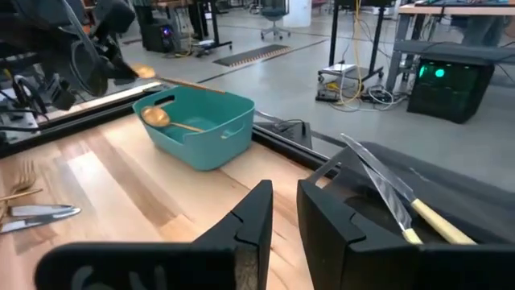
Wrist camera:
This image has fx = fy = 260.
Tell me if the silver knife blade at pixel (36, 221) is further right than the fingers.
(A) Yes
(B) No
(B) No
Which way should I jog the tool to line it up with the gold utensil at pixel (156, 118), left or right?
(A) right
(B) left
(B) left
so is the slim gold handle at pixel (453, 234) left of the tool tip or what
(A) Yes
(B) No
(B) No
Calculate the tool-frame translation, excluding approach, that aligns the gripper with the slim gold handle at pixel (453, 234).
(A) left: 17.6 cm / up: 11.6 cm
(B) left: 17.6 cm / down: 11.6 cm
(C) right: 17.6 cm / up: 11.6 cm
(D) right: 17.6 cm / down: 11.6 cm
(D) right: 17.6 cm / down: 11.6 cm
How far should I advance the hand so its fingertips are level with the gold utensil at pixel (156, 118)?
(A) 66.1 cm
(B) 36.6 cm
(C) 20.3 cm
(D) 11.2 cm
(B) 36.6 cm
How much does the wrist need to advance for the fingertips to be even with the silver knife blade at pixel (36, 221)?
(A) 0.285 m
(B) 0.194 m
(B) 0.194 m
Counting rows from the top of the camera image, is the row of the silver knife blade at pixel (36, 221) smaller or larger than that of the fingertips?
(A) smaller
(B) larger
(B) larger
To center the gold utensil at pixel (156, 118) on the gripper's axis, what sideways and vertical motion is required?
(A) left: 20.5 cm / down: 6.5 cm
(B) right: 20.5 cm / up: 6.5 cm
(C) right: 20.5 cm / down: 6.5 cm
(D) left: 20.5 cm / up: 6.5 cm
(A) left: 20.5 cm / down: 6.5 cm
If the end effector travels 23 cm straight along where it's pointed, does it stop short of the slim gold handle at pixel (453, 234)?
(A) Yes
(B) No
(B) No
